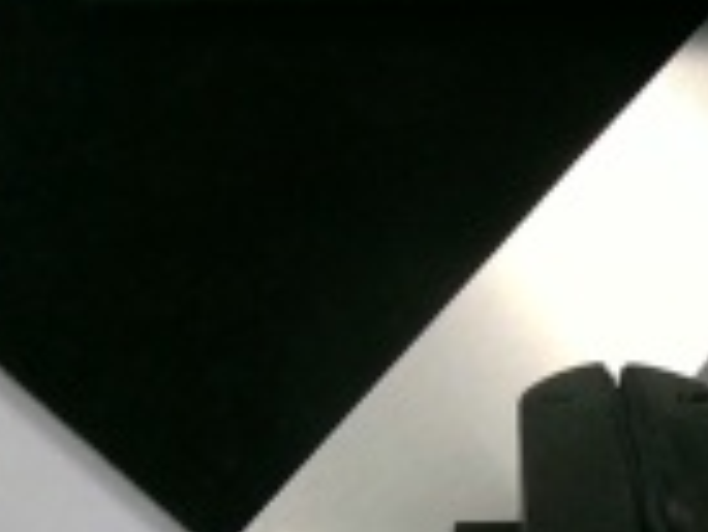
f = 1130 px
Do you think the spot at (173, 23) or the spot at (648, 498) is closer to the camera?

spot at (648, 498)

Depth to the spot at (467, 80), please. In inches, please. Digits only.

6.1

Length of the straight line joining the spot at (173, 23) and the spot at (514, 271) in inches? Digits only.

2.4

Tell me the distance between the camera and the spot at (534, 183). In inches, please. Digits only.

5.8

How far is it from the spot at (648, 498) over to the spot at (54, 142) in inches? Digits only.

4.2

i need the depth for the spot at (514, 271)
In inches, please. Digits only.

5.7

The spot at (369, 111) is how far from the camera in inches? Digits only.

6.1

If I'm looking through this camera, how far away is the spot at (54, 142) in inches? Digits only.

6.3

